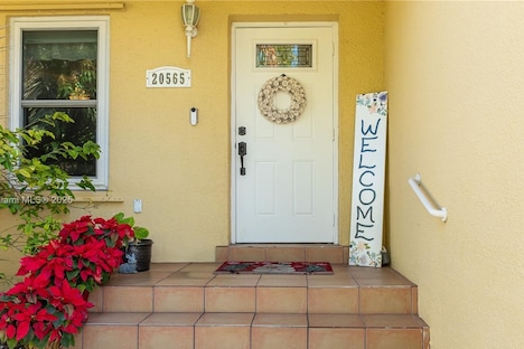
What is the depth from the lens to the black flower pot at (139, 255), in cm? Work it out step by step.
Edge pixels: (139, 239), (139, 272)
Actual span across the line of sight ≈ 24.3 cm
Span in pixels = 272 - 239 = 33 px
Focal length ≈ 410 px
Depth = focal length * actual span / span in pixels = 410 * 24.3 / 33 = 301.9 cm
